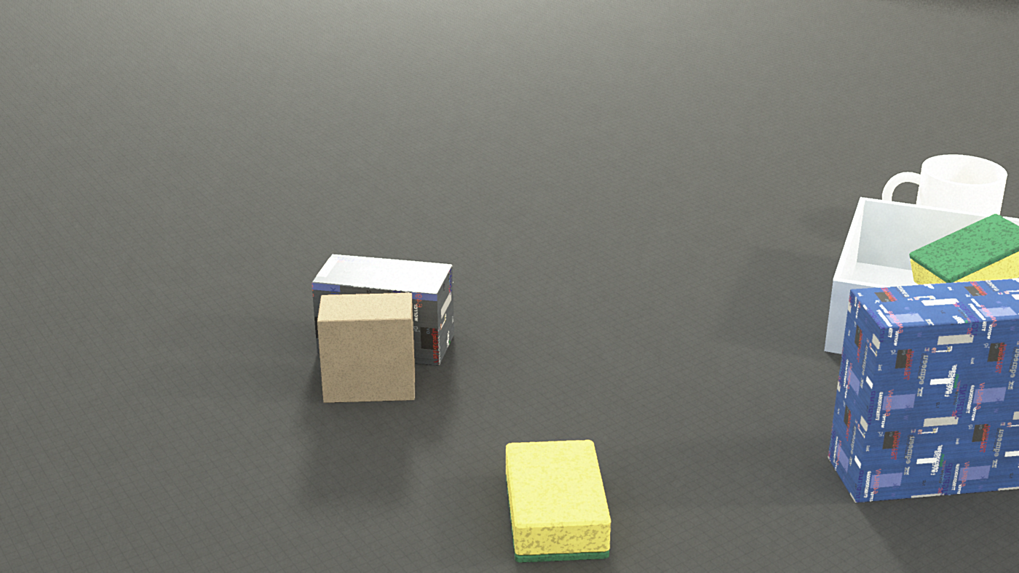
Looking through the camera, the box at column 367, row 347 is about 113.9 centimeters away.
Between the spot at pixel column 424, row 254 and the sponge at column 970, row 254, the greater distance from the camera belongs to the spot at pixel column 424, row 254.
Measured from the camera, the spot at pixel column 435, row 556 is 97.6 centimeters away.
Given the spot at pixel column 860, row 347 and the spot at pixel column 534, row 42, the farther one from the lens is the spot at pixel column 534, row 42.
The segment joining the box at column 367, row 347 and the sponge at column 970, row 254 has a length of 56.2 centimeters.
